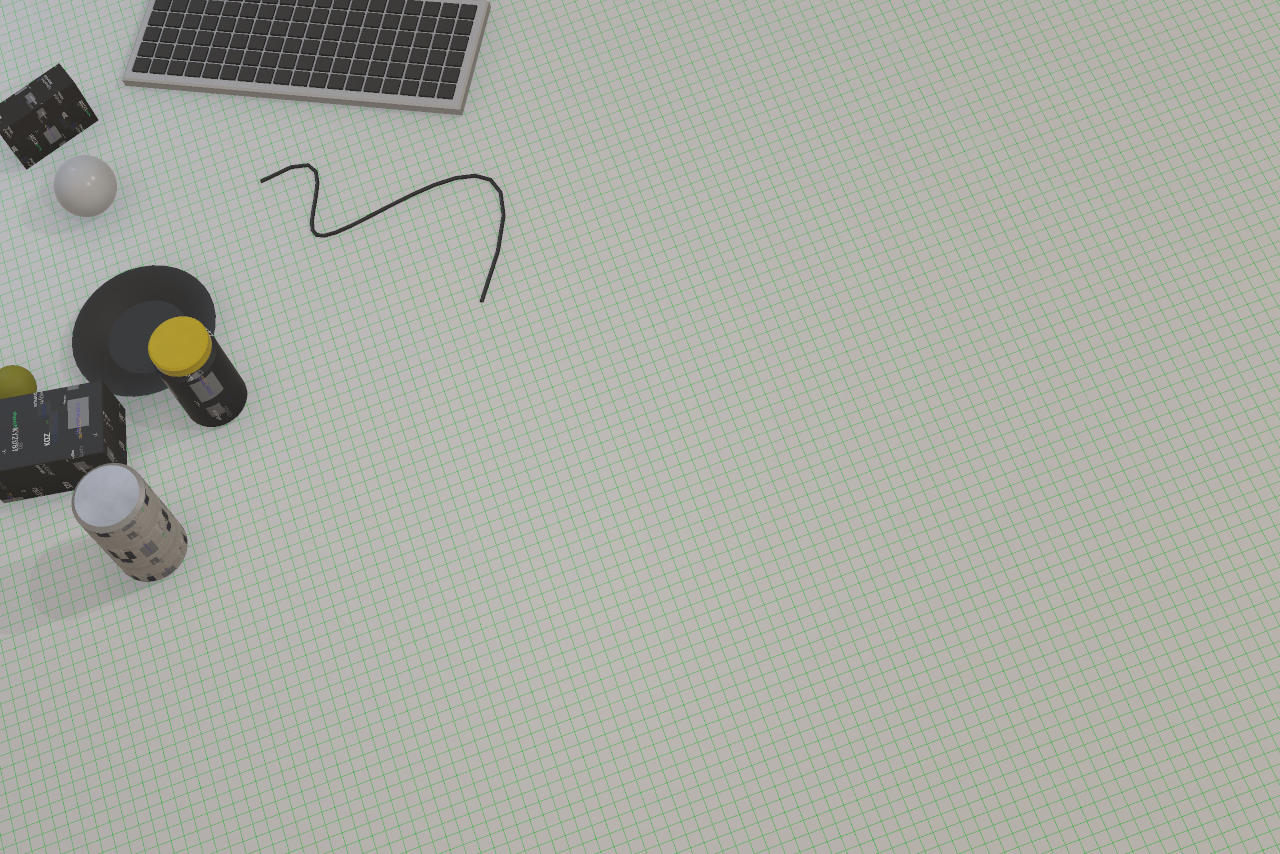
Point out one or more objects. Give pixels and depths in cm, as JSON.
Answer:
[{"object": "keyboard", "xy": [314, 50], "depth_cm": 221.9}]

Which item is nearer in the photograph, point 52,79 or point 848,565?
point 848,565

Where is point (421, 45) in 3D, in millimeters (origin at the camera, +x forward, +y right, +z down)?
(2204, -217, -379)

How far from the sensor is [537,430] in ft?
6.62

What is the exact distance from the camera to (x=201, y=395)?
6.576 ft

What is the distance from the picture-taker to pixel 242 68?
222.2 centimetres

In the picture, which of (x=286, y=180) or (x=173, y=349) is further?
(x=286, y=180)

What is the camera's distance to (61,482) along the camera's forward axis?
204.1 centimetres

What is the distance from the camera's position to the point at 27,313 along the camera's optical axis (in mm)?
2151

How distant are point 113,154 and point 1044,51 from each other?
92.3 cm

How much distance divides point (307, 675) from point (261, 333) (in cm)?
35.2

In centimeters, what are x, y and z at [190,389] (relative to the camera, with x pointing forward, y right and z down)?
(199.1, -40.3, -3.4)

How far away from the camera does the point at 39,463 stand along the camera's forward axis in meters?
2.00

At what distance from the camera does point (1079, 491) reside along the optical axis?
1919 mm

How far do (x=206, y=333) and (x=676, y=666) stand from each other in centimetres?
51.3

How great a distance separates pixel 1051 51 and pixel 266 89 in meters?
0.77

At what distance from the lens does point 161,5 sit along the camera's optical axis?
2.27 metres
